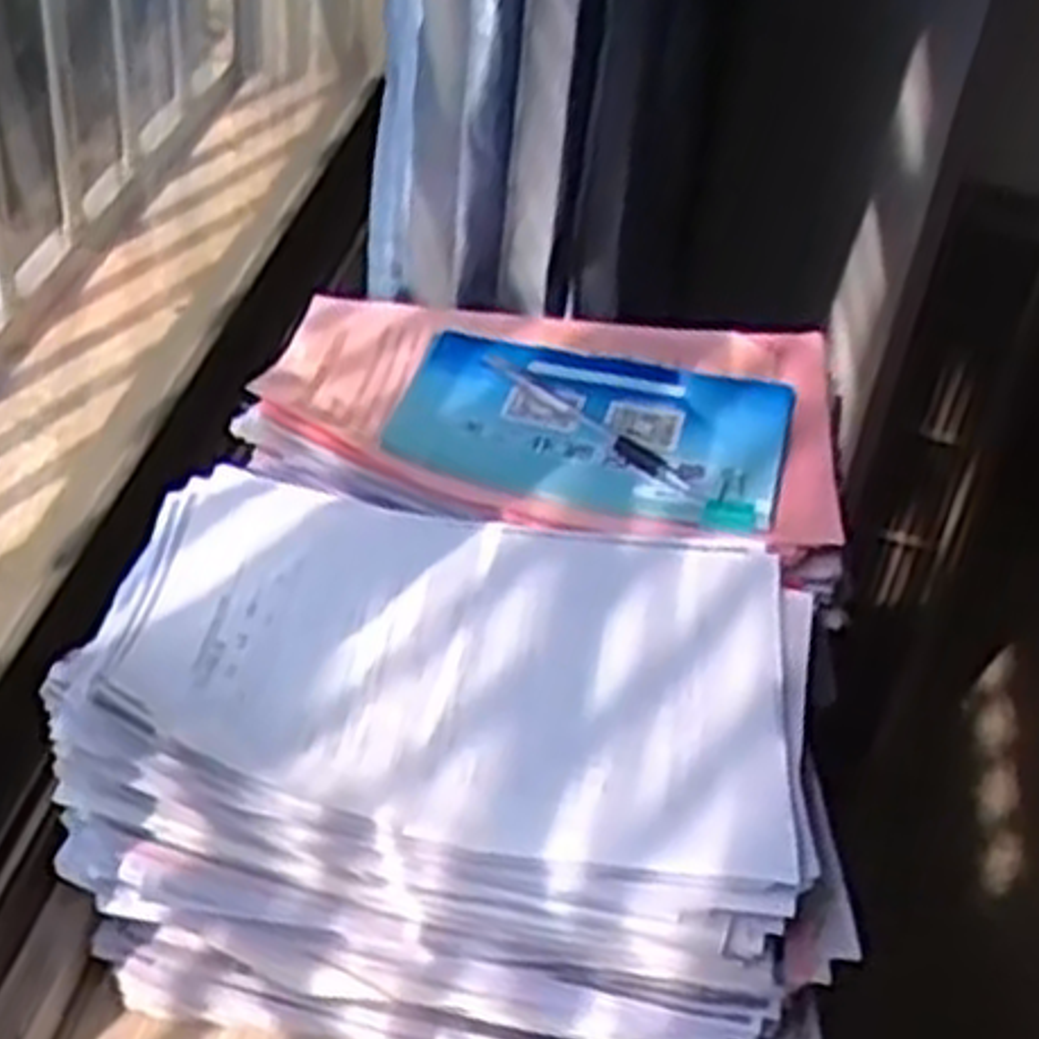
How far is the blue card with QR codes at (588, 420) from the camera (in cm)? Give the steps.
Endpoints: (396, 402), (783, 463)
Actual span: about 22.7 cm
Span in pixels = sqrt((783 - 396)^2 + (463 - 402)^2) = 392 px
Focal length: about 1570 px
Distance = focal length * actual span / span in pixels = 1570 * 22.7 / 392 = 90.9 cm
